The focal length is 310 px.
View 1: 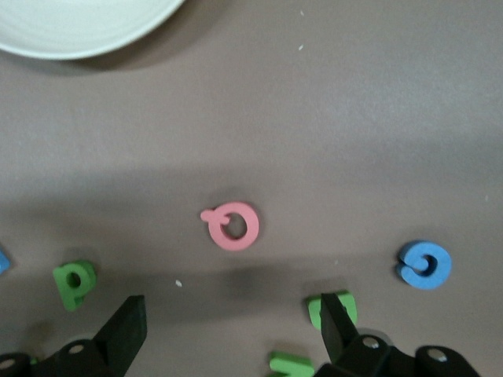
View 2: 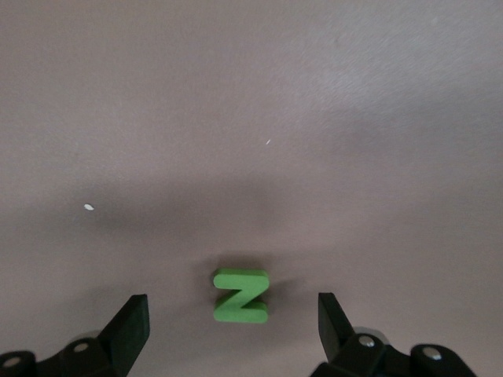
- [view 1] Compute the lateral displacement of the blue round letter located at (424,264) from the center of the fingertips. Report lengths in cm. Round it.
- Should be 12 centimetres to the right.
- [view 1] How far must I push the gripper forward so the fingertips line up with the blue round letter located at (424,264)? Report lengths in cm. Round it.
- Approx. 3 centimetres.
